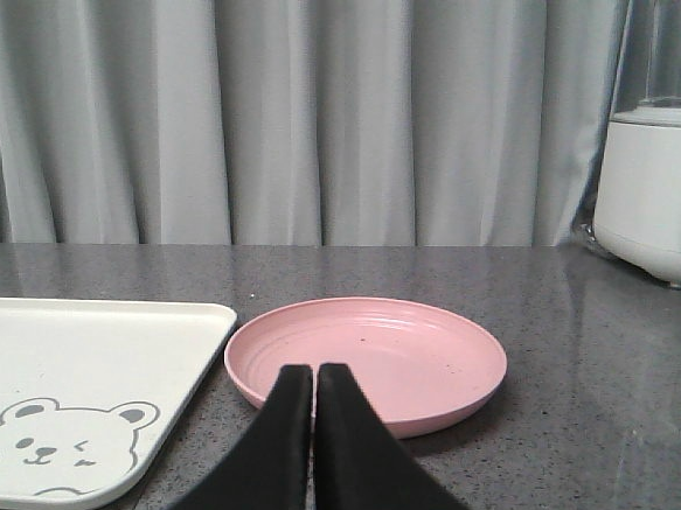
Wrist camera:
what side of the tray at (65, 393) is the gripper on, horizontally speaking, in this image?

Right

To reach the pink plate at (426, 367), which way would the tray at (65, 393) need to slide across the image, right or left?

Right

